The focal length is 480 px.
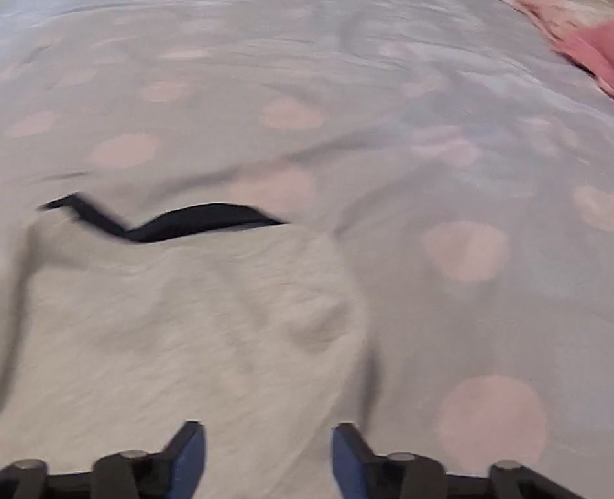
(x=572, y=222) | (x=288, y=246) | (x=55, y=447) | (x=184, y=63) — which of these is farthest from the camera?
(x=184, y=63)

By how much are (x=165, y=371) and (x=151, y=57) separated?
551 mm

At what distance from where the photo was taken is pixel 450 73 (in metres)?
0.618

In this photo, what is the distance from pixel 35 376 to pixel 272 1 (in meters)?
0.857

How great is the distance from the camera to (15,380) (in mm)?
265

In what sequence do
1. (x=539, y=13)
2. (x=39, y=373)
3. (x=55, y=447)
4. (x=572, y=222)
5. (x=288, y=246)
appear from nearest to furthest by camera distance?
1. (x=55, y=447)
2. (x=39, y=373)
3. (x=288, y=246)
4. (x=572, y=222)
5. (x=539, y=13)

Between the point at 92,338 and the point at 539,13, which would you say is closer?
the point at 92,338

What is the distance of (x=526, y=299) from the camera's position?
0.327 m

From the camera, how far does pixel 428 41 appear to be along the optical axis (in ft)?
2.362

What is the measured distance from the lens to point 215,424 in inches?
9.98

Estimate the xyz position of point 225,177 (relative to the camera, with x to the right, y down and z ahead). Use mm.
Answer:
(-71, -64, 422)

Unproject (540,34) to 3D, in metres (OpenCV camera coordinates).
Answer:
(0.475, -0.451, 0.838)

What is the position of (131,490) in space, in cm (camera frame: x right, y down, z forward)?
(-3.1, 4.2, 7.5)

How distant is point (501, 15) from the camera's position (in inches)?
35.99

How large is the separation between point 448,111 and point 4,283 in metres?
0.476

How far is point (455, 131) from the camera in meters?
0.494

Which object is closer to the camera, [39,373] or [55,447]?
[55,447]

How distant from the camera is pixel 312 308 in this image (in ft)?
1.020

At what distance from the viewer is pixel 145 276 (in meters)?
0.332

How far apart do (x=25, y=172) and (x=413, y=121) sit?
41.4 cm

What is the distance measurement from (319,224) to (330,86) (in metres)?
0.262

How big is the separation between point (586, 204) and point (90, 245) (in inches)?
17.40

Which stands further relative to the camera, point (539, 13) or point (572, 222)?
point (539, 13)
